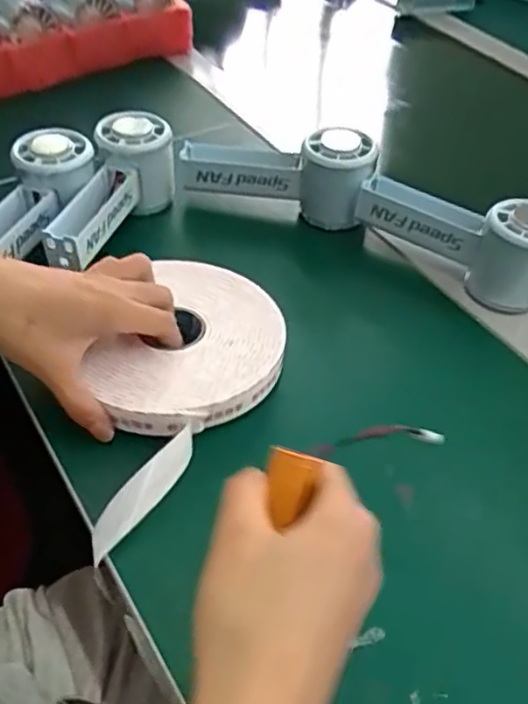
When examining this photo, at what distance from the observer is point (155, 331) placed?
1.272ft

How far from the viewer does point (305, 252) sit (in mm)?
519

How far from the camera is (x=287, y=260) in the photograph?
50.5cm

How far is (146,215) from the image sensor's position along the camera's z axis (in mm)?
539

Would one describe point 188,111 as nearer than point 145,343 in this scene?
No

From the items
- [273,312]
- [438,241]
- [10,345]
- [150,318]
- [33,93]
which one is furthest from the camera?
[33,93]

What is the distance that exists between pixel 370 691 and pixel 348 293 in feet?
0.929

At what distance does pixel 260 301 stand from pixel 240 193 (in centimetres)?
14.5

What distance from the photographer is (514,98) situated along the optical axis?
0.792 metres

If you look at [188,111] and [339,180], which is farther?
[188,111]

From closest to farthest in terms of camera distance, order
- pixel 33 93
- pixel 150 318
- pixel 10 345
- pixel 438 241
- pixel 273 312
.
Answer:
pixel 10 345
pixel 150 318
pixel 273 312
pixel 438 241
pixel 33 93

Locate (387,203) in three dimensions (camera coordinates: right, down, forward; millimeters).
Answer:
(91, -107, 493)

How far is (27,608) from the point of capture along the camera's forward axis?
44.4cm

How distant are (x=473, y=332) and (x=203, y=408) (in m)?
0.204

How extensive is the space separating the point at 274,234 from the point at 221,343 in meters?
0.167

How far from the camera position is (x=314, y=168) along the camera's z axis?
512 millimetres

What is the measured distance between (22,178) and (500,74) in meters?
0.584

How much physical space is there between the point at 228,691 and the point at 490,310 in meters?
0.364

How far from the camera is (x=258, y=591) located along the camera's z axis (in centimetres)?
20.1

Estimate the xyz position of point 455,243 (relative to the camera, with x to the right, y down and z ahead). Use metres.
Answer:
(0.138, -0.076, 0.481)

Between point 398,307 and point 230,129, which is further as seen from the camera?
point 230,129

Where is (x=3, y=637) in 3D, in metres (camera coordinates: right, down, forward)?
(-0.180, 0.198, 0.422)

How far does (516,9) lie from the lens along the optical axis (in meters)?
0.941
